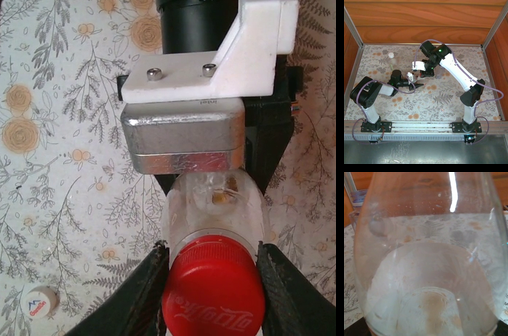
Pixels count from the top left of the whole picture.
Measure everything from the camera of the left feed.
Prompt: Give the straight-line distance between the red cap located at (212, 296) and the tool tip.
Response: 0.7 in

